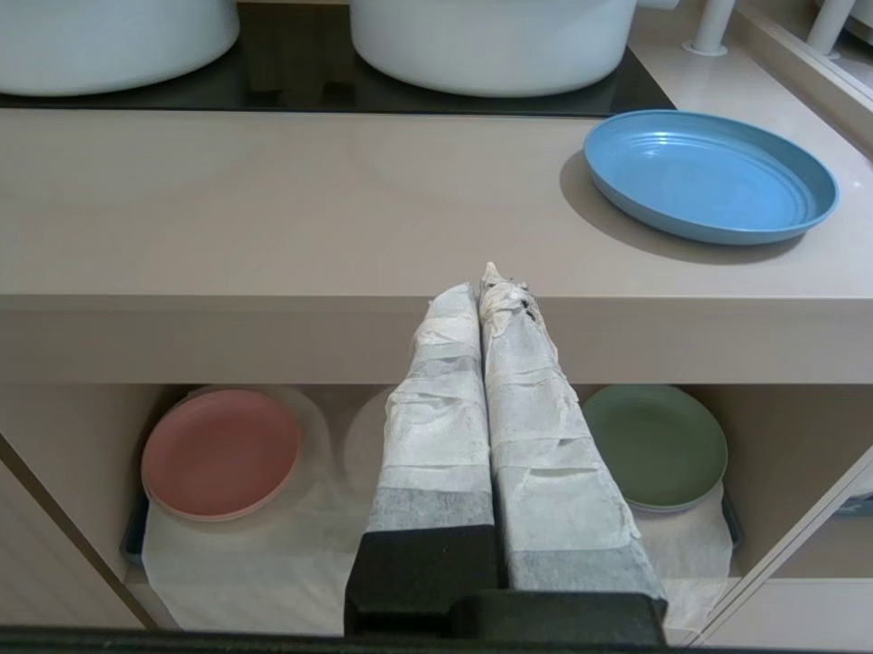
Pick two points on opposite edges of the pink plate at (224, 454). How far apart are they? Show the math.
Actual span ~ 19.1 cm
Edges: (143, 454), (299, 454)
Apparent span = 299 - 143 = 156 px
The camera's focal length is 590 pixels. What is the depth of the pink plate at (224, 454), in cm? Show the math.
Distance = focal length * actual span / apparent span = 590 * 19.1 / 156 = 72.2 cm
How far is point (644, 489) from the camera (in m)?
0.726
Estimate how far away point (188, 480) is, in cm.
72.2
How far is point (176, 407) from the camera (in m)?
0.767
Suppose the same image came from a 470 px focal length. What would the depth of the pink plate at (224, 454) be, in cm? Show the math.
Distance = focal length * actual span / apparent span = 470 * 19.1 / 156 = 57.5 cm
